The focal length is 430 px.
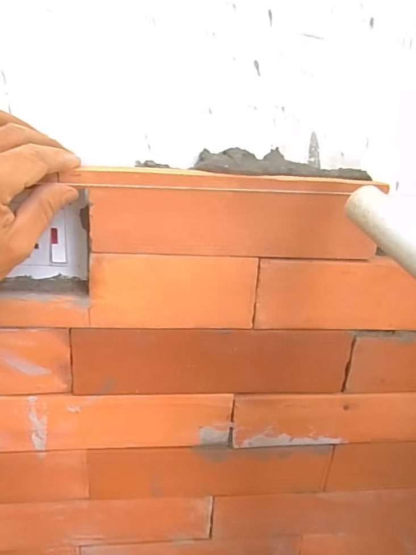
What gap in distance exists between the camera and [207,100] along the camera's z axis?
0.309 m

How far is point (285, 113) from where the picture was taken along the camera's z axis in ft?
1.040

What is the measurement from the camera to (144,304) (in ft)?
1.088

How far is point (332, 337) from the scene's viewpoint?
0.361 metres

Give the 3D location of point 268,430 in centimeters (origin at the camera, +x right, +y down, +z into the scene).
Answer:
(5.6, 14.1, 39.4)

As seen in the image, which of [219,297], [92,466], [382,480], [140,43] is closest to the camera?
[140,43]

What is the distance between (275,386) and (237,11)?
0.953 feet

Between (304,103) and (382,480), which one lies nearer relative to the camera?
(304,103)

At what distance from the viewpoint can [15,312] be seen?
1.049 ft

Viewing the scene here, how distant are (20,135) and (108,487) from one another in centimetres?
32.1

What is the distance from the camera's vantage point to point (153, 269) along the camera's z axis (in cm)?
32.3

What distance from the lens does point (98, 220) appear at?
0.302 m

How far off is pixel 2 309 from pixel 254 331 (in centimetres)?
19.5

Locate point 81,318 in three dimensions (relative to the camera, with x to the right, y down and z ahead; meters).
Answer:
(-0.098, 0.032, 0.330)

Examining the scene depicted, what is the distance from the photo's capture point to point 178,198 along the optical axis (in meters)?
0.302

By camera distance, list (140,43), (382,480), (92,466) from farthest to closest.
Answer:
(382,480) > (92,466) > (140,43)

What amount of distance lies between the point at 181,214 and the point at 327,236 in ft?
0.355

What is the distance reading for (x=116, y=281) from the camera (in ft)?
1.056

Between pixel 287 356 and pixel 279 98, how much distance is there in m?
0.205

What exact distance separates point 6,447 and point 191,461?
165 mm

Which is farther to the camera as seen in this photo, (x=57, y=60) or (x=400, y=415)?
(x=400, y=415)

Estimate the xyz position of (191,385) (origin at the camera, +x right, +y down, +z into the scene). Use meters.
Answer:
(-0.014, 0.092, 0.364)

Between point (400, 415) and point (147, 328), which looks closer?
point (147, 328)
